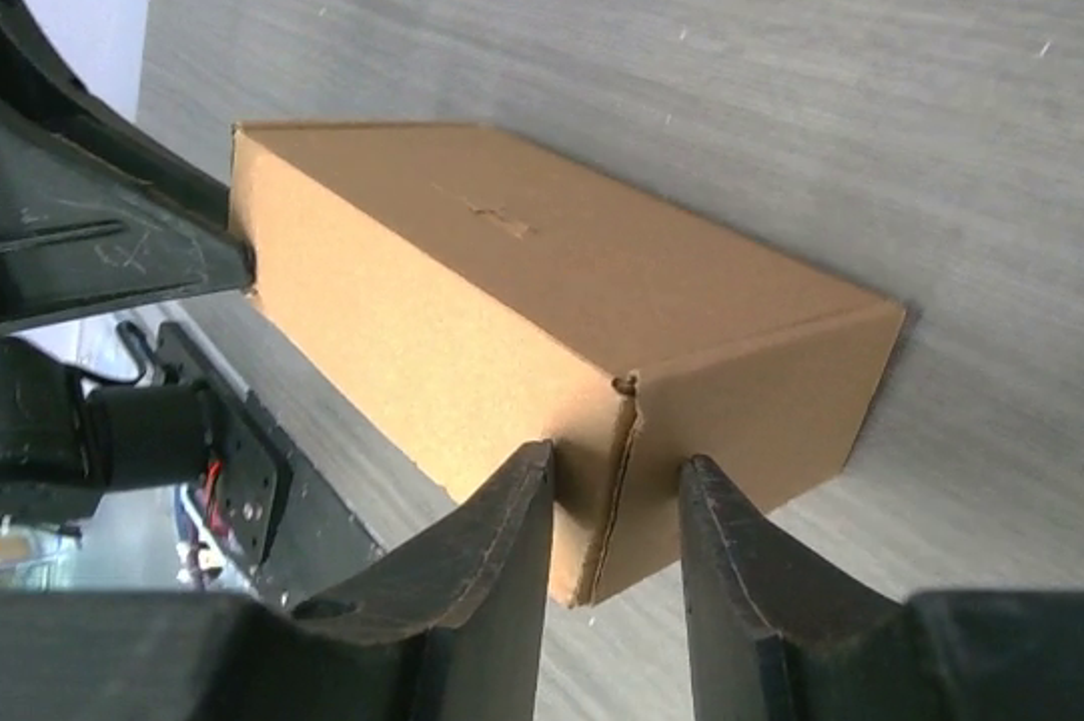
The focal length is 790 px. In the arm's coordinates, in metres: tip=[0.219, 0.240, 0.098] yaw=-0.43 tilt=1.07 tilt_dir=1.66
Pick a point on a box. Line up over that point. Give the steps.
Box: pixel (491, 295)
Spot straight below the gripper: (615, 464)
Error right in the image ≈ -0.020 m
Error up in the image ≈ 0.032 m
Image right, in the arm's axes = (cos(yaw), sin(yaw)) = (cos(-0.43), sin(-0.43)) = (0.909, -0.417)
Image up, in the arm's axes = (-sin(yaw), cos(yaw)) = (0.417, 0.909)
Move = error right × image right + error up × image up = -0.020 × (0.909, -0.417) + 0.032 × (0.417, 0.909) = (-0.005, 0.037) m
Target = tip + move = (0.219, 0.240) + (-0.005, 0.037) = (0.214, 0.277) m
Distance to move = √((-0.005)² + 0.037²) = 0.037 m
Already lined up (within 0.02 m)? 0.037 ≥ 0.02, so no
